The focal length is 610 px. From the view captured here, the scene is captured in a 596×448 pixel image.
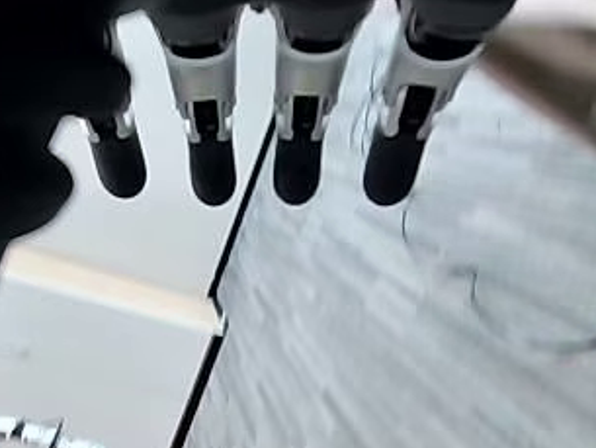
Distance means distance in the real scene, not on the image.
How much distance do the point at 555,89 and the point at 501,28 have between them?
0.320 ft

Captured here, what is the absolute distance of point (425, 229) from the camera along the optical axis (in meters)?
1.342

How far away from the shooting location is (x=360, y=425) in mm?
1296

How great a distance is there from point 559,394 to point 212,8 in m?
0.918

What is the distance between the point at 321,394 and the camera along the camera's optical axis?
59.22 inches

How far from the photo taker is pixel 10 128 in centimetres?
6.1

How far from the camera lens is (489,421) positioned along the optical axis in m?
0.986

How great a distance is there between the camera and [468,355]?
42.71 inches

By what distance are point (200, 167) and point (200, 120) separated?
0.021 m

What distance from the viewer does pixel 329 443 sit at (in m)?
1.384

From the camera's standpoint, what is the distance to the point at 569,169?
1.038 m

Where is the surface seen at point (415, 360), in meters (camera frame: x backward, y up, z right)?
(-1.209, -0.265, 0.224)

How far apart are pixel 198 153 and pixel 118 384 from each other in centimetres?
233.4

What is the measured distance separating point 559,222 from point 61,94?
103.6 centimetres

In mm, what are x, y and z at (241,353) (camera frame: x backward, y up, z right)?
(-2131, -455, -195)

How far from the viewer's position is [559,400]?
88.8 cm

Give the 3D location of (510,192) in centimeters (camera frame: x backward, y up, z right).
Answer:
(-114.2, 4.7, 35.7)

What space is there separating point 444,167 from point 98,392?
5.361 feet
